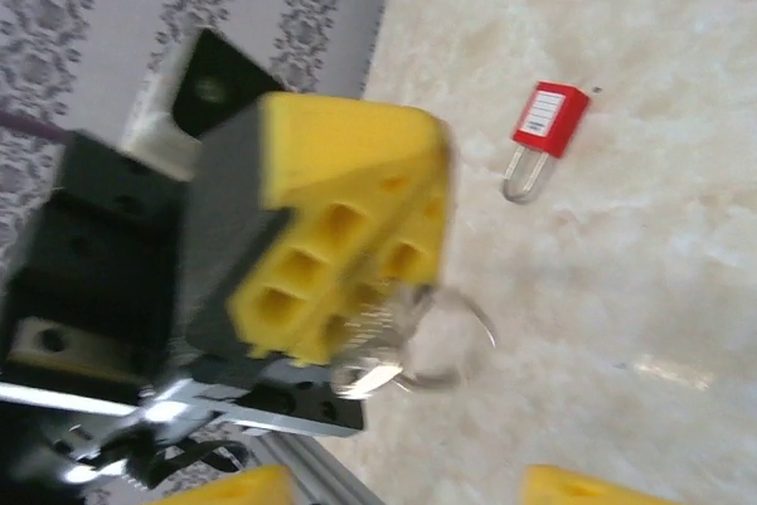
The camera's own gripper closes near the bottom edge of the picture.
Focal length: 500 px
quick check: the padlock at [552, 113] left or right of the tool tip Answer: right
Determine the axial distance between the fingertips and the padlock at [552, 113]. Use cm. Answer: 29.6
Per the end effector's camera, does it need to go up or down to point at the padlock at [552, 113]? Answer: up
